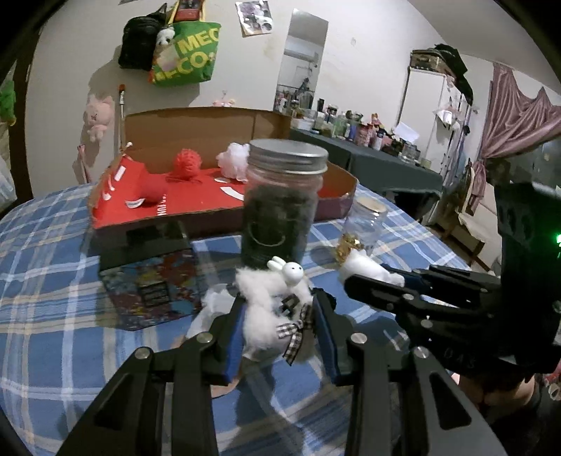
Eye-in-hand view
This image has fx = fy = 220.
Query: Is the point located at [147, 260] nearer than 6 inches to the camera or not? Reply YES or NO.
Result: YES
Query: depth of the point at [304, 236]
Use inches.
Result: 6.5 inches
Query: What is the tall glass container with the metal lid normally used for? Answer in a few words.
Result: Storing things
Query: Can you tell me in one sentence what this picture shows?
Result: A black mechanical device and dark gripper fingers are over a cluttered table with a checked cloth, a lidded jar, soft fluffy items and an open red-lined box, in a room with bags on the wall and a counter full of bottles behind.
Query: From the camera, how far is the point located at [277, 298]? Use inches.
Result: 4.4 inches
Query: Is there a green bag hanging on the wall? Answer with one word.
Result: Yes
